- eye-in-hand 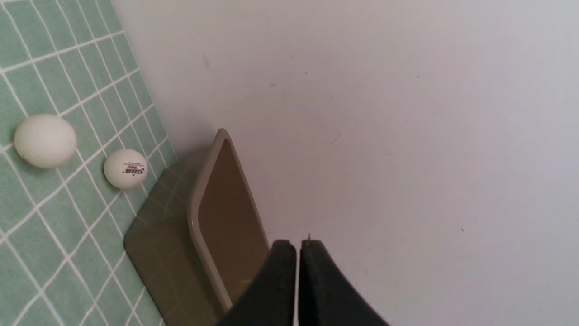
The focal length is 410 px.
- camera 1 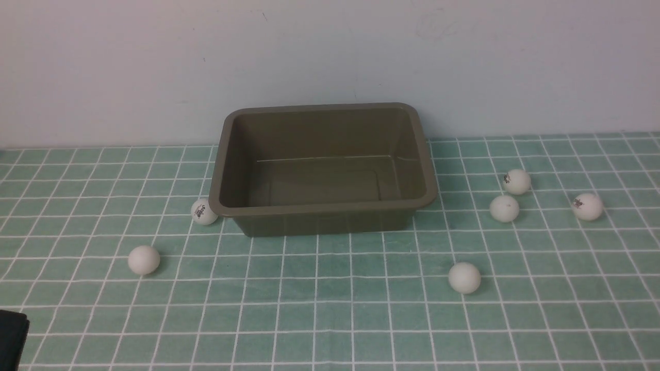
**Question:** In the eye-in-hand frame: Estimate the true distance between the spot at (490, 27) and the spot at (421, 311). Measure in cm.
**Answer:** approx. 45.9 centimeters

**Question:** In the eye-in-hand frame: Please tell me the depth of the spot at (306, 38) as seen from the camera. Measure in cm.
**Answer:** approx. 50.9 centimeters

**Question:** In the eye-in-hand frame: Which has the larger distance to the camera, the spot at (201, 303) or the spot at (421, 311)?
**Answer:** the spot at (421, 311)

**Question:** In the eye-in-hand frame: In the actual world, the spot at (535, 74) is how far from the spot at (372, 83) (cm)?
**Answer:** approx. 20.1 centimeters

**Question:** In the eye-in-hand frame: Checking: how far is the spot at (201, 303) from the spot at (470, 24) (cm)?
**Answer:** approx. 44.3 centimeters

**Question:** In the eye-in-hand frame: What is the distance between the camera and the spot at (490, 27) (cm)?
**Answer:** approx. 49.1 centimeters

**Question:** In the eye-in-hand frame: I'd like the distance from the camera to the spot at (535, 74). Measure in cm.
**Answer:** approx. 51.2 centimeters

